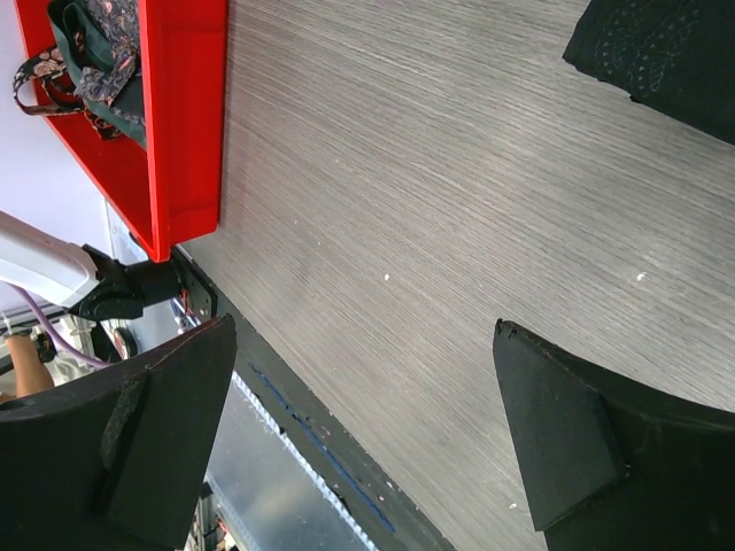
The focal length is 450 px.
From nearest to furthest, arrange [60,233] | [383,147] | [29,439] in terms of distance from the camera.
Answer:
[29,439] < [383,147] < [60,233]

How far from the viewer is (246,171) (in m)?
0.44

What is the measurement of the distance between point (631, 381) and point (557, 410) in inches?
0.63

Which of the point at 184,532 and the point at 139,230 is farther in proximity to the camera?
the point at 139,230

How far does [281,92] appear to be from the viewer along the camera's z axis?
36.6cm

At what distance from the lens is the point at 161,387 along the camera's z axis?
97 millimetres

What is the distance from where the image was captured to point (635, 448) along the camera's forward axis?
70mm

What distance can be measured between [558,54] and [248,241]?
351 mm

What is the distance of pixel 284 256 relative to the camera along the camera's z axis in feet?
1.43

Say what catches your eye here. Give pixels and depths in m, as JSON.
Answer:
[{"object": "grey wood-grain worktop", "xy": [402, 172], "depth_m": 0.299}]

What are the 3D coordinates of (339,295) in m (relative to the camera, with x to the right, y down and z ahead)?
(-0.026, 0.018, 0.391)

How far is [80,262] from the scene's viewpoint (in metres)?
0.51

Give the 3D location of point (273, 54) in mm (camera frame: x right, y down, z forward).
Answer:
(-77, -178, 361)

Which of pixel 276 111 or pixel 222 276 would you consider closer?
pixel 276 111

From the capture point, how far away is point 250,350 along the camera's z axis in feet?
1.81

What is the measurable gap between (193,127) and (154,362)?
1.237 feet

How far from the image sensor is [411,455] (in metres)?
0.38

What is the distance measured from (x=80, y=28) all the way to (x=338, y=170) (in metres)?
0.48
